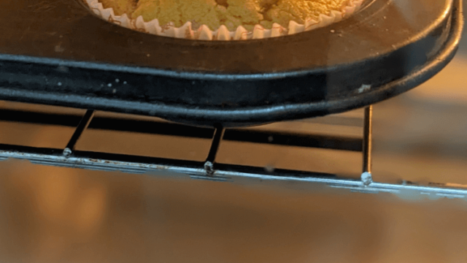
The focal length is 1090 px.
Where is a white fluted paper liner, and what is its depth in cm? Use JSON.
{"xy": [222, 31], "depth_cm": 25.0}
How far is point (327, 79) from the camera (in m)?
0.225
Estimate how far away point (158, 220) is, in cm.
26.7
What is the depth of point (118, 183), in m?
0.279
